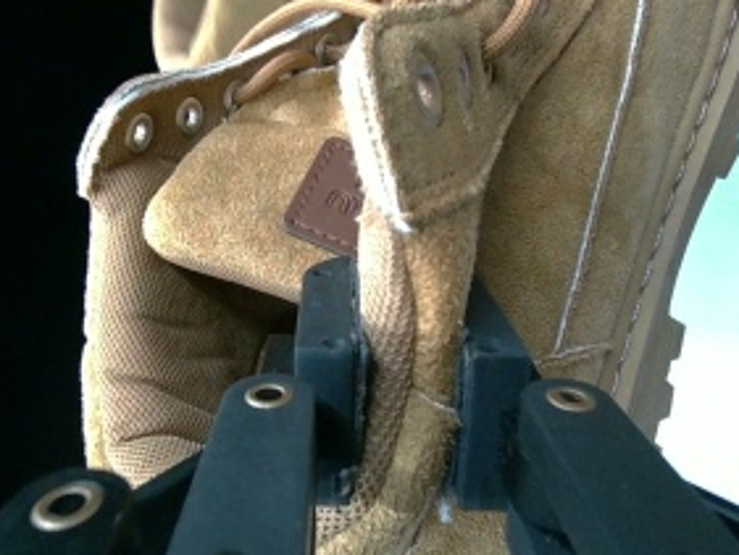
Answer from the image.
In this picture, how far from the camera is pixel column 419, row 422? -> Roughly 80 mm.
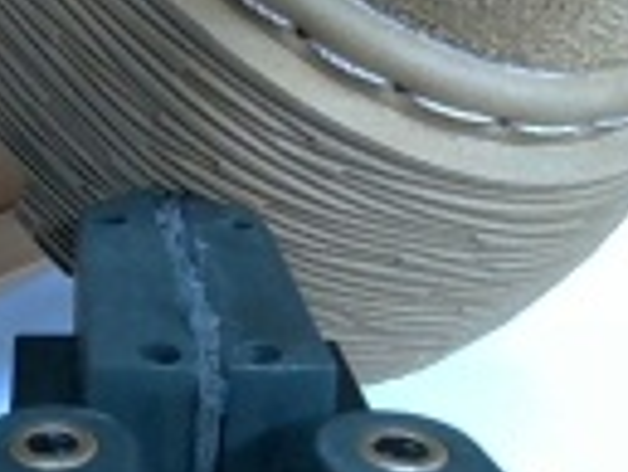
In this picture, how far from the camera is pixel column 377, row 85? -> Roughly 109 mm.
